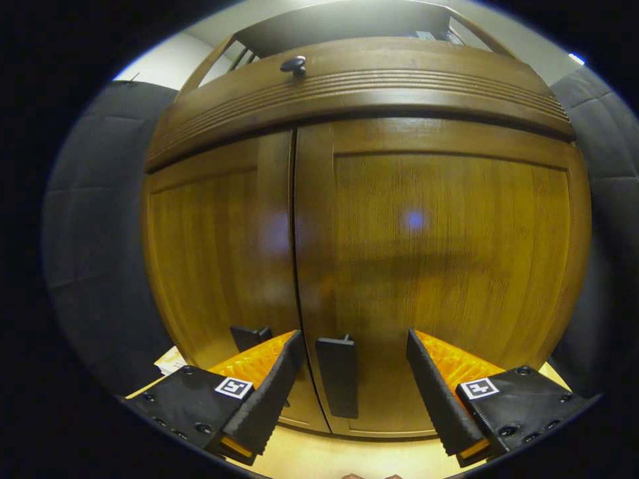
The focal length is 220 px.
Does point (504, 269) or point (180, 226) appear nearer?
point (504, 269)

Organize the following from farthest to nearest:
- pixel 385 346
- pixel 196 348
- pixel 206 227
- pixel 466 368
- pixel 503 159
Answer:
pixel 196 348, pixel 206 227, pixel 385 346, pixel 503 159, pixel 466 368

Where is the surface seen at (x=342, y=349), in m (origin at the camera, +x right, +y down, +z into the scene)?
(0.014, 0.096, 0.145)

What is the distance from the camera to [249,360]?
10.1 cm

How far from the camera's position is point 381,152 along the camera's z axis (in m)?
0.134

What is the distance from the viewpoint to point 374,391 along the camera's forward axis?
167 millimetres

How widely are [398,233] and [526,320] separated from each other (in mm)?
152

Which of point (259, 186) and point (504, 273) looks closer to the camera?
point (504, 273)

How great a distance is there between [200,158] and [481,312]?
313 mm

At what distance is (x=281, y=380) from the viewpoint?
94 millimetres

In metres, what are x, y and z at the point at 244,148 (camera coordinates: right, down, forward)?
(-0.072, -0.093, 0.171)

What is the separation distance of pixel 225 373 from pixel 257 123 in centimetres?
21.4

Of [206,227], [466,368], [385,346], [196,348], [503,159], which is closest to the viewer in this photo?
[466,368]

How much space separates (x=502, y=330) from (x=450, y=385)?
0.374 feet

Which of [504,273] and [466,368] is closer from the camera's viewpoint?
[466,368]

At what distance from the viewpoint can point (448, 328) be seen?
133 millimetres

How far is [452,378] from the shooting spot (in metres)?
0.064

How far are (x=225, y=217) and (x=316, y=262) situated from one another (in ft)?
0.330

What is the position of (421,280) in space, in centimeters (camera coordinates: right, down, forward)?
(7.1, 3.3, 13.7)

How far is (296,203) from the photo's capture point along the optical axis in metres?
0.160

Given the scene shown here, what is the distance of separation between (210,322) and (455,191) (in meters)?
0.296

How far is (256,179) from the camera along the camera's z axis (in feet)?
0.560

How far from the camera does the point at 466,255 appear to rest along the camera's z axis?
12.3cm
